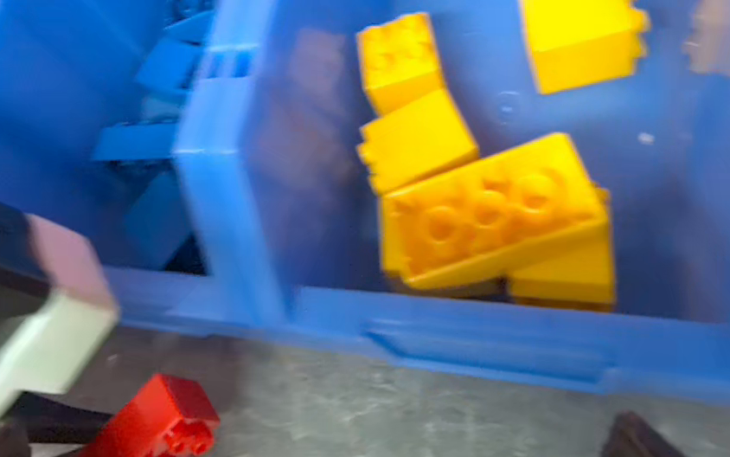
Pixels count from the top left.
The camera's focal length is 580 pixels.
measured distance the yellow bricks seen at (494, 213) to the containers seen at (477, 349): 4.1 cm
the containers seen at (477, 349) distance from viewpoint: 19.3 cm
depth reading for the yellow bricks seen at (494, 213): 20.1 cm
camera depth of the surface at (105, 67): 31.2 cm
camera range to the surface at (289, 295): 20.4 cm
